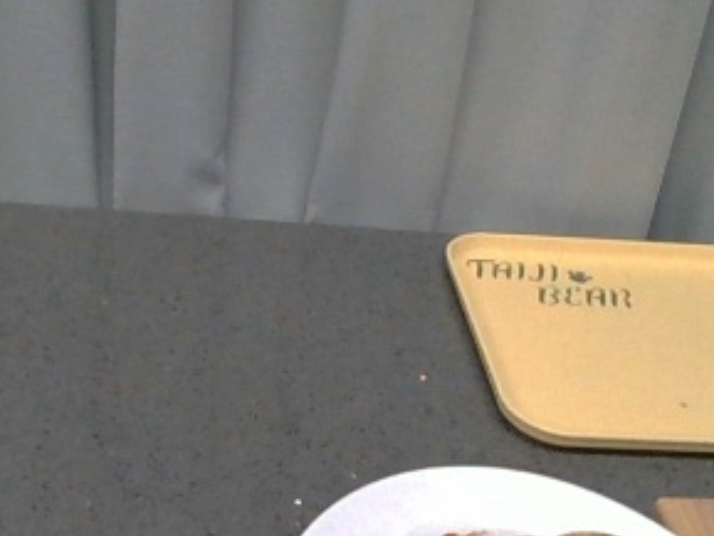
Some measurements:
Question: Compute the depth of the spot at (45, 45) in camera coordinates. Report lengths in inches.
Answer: About 26.3 in.

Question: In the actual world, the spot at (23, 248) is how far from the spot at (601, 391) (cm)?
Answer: Close to 39.1 cm.

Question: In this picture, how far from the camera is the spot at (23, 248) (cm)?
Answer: That's 67.0 cm.

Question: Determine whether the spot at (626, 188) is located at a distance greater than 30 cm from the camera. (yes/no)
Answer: yes

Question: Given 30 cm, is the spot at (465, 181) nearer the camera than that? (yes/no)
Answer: no

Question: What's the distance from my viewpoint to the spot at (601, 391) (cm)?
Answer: Its depth is about 59.8 cm.

